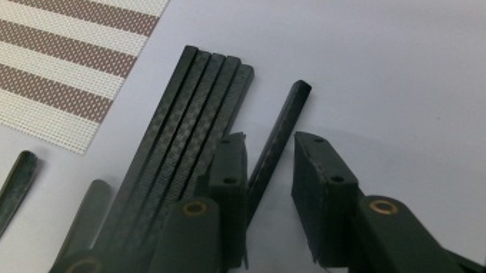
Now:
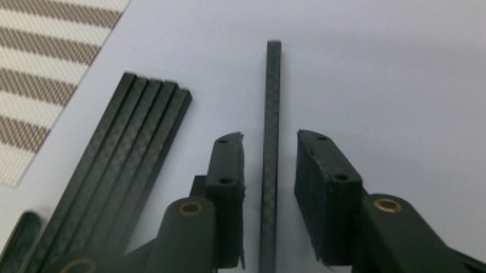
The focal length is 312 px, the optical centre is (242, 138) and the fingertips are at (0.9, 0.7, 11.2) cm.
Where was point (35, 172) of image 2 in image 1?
[100, 142]
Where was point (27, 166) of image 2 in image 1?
[93, 136]
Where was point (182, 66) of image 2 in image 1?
[243, 41]
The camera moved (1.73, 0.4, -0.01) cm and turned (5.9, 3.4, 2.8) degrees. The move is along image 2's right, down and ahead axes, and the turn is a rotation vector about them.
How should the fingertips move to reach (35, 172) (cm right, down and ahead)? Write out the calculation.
Match in image 1: (100, 142)
Lens distortion: small
With the camera's turn undone = (100, 142) rotated by (-5.9, -3.4, -2.8) degrees = (77, 183)
Shift in x = 77 - 35 = 42 px
Pixels from centre = 77 - 242 = -165 px
Depth = (focal length * move right - pixels from centre * move ahead) / shift = (312 * 1.73 - (-165) * (-0.01)) / 42 = (539.76 - 1.65) / 42 = 538.11 / 42 = 12.8 cm
Right of the camera = (x - centre x) * depth / focal length = (35 - 242) * 12.8 / 312 = -8.5 cm
Down from the camera = (y - centre y) * depth / focal length = (172 - 138) * 12.8 / 312 = 1.4 cm
From the fingertips = (right, down, depth) - fingertips = (-8.5, 1.4, 12.8) - (0.9, 0.7, 11.2) = (-9.4, 0.7, 1.6) cm
Is that point where the fingertips would close? no
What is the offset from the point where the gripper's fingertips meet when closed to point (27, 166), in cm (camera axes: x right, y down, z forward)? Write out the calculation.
Match in image 1: (93, 136)
Lens distortion: small
With the camera's turn undone = (93, 136) rotated by (-5.9, -3.4, -2.8) degrees = (69, 177)
Shift in x = 69 - 27 = 42 px
Pixels from centre = 69 - 242 = -173 px
Depth = (focal length * move right - pixels from centre * move ahead) / shift = (312 * 1.73 - (-173) * (-0.01)) / 42 = (539.76 - 1.73) / 42 = 538.03 / 42 = 12.8 cm
Right of the camera = (x - centre x) * depth / focal length = (27 - 242) * 12.8 / 312 = -8.8 cm
Down from the camera = (y - centre y) * depth / focal length = (166 - 138) * 12.8 / 312 = 1.1 cm
From the fingertips = (right, down, depth) - fingertips = (-8.8, 1.1, 12.8) - (0.9, 0.7, 11.2) = (-9.7, 0.4, 1.6) cm
Is that point where the fingertips would close? no
